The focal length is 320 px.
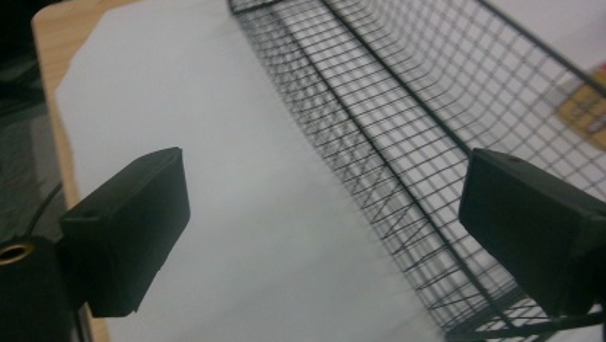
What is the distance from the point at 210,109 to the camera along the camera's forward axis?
0.290 metres

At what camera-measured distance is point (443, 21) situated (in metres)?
0.352

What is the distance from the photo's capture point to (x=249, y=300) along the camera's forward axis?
0.688 ft

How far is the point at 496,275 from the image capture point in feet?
0.698

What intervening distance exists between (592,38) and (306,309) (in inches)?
16.21

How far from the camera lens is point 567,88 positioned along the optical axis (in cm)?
30.2

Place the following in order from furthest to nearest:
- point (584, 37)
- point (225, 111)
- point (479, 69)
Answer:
point (584, 37)
point (479, 69)
point (225, 111)

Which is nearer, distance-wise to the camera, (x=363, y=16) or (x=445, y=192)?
(x=445, y=192)

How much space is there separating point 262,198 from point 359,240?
0.079 m

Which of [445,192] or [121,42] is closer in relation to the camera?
[445,192]

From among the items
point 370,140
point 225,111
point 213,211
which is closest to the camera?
point 370,140

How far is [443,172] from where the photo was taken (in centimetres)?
25.5

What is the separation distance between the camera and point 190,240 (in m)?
0.229

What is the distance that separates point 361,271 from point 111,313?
177mm

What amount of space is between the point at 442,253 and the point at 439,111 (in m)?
0.133

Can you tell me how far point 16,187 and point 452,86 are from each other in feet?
4.337

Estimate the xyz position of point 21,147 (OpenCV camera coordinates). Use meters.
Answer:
(-1.003, -0.083, 1.118)

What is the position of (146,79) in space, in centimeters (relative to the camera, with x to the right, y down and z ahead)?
(-15.3, -9.0, 30.9)

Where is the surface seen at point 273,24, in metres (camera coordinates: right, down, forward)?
(-0.033, -0.161, 0.346)

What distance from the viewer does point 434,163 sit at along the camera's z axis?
259 mm

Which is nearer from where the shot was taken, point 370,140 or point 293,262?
point 370,140

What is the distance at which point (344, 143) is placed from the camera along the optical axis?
0.882ft

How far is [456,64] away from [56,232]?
3.807 ft
